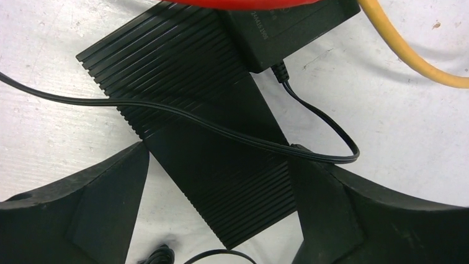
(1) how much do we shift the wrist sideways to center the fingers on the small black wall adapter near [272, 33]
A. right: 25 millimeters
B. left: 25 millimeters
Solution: A
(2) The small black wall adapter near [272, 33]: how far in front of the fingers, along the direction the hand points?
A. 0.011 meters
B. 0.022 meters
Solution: B
